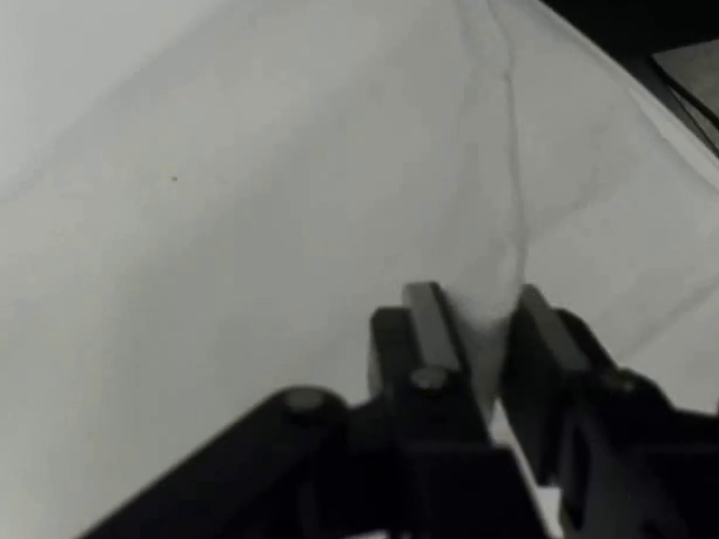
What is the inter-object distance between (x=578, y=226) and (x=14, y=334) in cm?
16.9

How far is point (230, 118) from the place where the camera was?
0.800 ft

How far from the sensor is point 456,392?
128mm

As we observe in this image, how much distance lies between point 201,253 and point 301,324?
36 millimetres

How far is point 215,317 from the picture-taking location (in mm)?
252

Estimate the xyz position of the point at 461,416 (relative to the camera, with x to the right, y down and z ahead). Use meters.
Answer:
(0.014, 0.021, 0.122)

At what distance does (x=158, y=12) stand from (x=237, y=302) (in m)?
0.09

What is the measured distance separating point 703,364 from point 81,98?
19.6cm

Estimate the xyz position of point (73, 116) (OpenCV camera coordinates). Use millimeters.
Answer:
(-83, -44, 244)

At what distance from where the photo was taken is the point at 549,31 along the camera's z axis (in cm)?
24.3

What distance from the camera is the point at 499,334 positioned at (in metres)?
0.16

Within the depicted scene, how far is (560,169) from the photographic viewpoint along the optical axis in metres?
0.25

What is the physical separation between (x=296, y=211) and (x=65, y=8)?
0.09m

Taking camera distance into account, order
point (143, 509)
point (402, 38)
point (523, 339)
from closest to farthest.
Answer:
point (143, 509), point (523, 339), point (402, 38)

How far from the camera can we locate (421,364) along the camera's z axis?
0.14 metres

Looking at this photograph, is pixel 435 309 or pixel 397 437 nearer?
pixel 397 437

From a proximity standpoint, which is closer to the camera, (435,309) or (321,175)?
(435,309)

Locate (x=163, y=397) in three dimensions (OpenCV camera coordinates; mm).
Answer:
(-59, 38, 256)

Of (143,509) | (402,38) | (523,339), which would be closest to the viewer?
(143,509)

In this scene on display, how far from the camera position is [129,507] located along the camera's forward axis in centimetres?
10.0

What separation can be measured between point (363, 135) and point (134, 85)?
0.07m

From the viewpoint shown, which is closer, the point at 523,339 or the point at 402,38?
the point at 523,339

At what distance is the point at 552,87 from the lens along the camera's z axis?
245 millimetres
